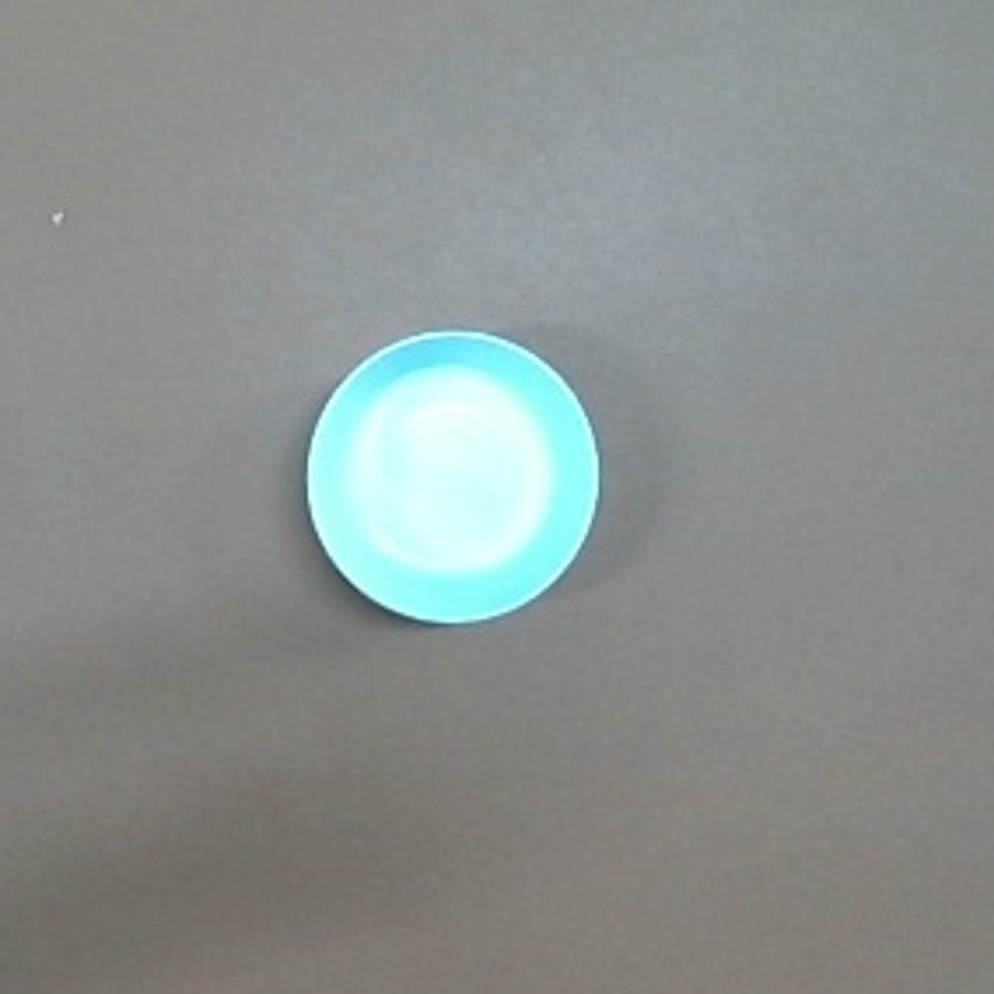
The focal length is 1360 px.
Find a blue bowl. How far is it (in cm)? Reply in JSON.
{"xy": [453, 474], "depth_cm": 59.8}
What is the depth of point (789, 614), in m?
0.61
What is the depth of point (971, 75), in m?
0.57
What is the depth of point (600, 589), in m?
0.61
